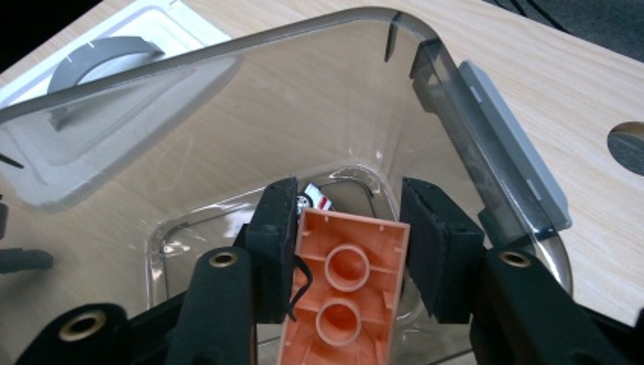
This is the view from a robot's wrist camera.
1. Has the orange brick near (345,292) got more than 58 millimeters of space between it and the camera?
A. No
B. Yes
B
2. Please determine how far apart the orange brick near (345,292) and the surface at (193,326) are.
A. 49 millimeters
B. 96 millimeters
A
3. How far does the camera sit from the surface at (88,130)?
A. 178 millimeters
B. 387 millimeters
A
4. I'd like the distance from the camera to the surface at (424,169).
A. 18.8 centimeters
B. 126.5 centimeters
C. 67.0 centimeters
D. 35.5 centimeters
A
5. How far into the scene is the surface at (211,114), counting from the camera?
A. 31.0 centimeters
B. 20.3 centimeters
B
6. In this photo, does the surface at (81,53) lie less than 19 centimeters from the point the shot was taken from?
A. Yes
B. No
B
